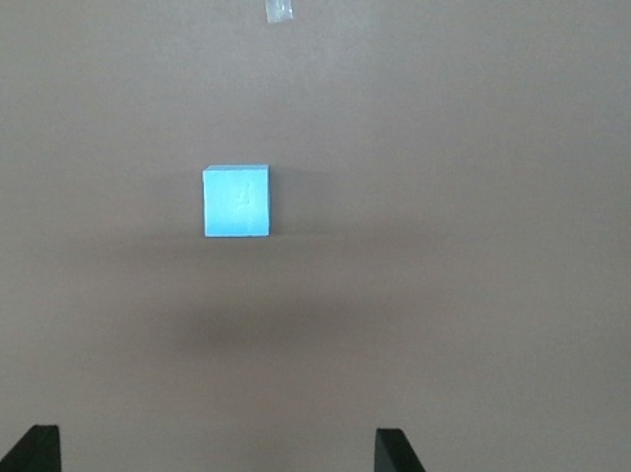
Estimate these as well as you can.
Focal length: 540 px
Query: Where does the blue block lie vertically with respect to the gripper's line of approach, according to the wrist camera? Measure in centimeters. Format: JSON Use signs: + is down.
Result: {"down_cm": -7.7}
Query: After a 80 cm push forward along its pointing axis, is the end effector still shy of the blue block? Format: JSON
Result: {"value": false}
